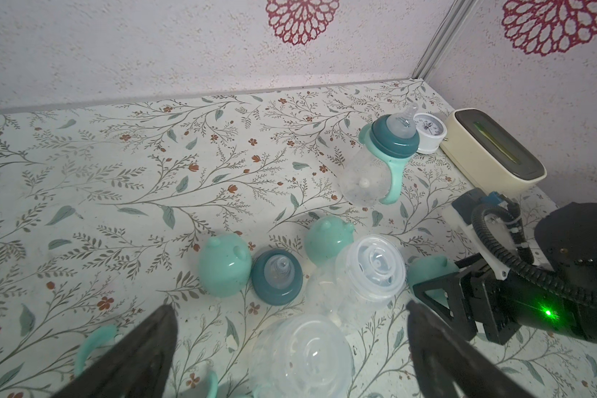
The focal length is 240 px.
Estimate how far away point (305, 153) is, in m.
0.463
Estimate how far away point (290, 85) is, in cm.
61.7
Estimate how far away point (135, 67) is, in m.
0.447
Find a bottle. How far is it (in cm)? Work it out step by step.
Location: (371, 177)
Edge pixels: (361, 206), (397, 113)
Apparent size = √((397 − 361)² + (206 − 113)²) = 100 px
Actual size ≈ 14.9 cm
Distance = focal length × actual size ÷ apparent size = 240 × 14.9 ÷ 100 = 35.8 cm
